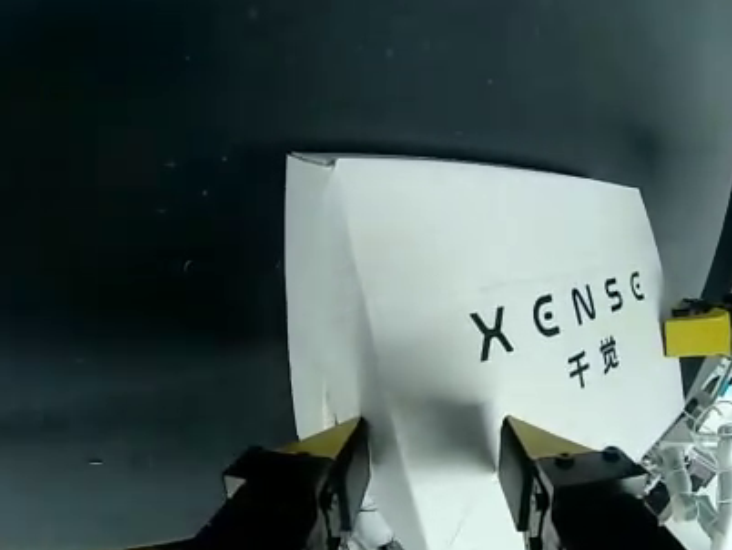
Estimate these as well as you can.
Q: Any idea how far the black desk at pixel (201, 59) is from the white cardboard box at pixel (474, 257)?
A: about 12.1 centimeters
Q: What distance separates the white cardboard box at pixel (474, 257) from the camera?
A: about 12.5 centimeters
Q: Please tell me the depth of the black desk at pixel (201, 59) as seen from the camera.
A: about 11.2 centimeters
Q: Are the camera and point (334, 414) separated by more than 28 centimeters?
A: no
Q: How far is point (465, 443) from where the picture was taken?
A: about 11.3 centimeters
